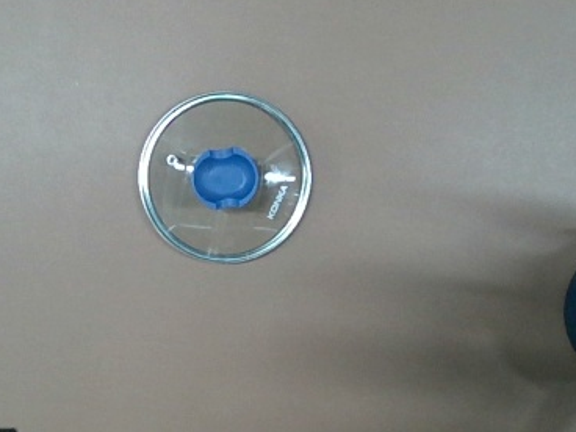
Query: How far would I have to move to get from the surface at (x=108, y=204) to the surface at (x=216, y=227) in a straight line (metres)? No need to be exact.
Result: 0.11
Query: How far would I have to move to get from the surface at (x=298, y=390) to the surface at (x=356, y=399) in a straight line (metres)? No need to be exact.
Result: 0.06
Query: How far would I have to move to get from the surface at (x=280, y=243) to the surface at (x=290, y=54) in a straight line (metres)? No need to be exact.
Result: 0.19
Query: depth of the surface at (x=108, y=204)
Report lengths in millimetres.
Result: 605
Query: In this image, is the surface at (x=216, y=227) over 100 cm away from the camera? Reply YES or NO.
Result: NO
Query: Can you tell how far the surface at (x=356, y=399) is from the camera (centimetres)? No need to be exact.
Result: 64
